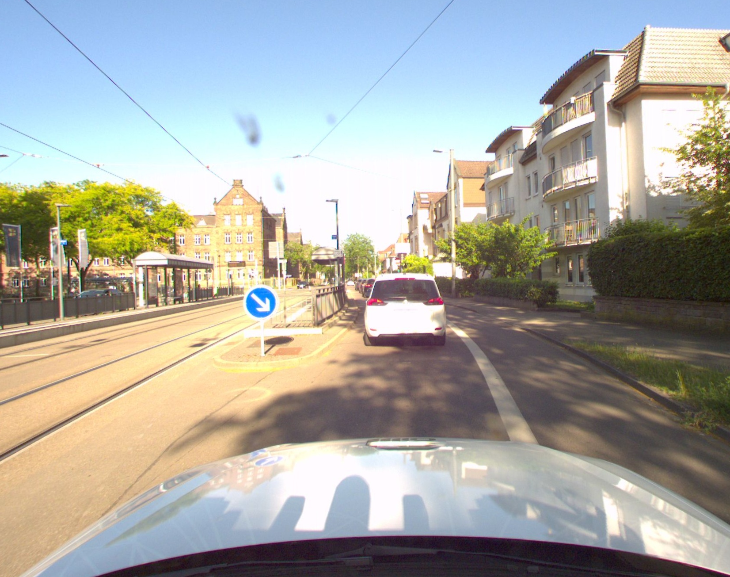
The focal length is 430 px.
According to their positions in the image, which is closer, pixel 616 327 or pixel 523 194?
pixel 616 327

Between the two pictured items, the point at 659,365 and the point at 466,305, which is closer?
the point at 659,365

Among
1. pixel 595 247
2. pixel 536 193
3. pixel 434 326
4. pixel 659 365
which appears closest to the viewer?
pixel 659 365

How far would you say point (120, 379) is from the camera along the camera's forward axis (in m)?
7.37

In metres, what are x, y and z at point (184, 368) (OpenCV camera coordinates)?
(-3.26, 1.42, 8.16)

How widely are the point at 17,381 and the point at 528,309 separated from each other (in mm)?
15584

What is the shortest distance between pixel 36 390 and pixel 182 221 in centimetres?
4830

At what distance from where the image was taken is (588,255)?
488 inches

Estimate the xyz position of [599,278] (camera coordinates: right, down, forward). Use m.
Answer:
(6.88, -0.29, 12.02)

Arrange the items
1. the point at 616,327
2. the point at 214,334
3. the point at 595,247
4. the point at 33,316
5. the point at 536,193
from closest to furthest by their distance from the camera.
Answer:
1. the point at 616,327
2. the point at 595,247
3. the point at 214,334
4. the point at 33,316
5. the point at 536,193

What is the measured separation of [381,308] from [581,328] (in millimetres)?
5465

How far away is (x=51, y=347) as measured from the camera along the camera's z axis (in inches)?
475

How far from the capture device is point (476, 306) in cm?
2007

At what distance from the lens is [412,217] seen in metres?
65.5

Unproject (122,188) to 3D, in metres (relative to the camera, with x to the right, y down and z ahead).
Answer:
(-24.70, -10.20, 45.72)

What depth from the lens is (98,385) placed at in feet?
23.5

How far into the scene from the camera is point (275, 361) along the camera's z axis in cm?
785

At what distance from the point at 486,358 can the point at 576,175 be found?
15.4 metres

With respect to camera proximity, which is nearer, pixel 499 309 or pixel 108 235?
pixel 499 309

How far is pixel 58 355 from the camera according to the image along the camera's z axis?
1063 centimetres

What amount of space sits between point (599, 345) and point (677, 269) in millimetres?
3106

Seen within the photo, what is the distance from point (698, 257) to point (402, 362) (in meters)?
6.68

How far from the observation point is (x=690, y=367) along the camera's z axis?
5906 millimetres
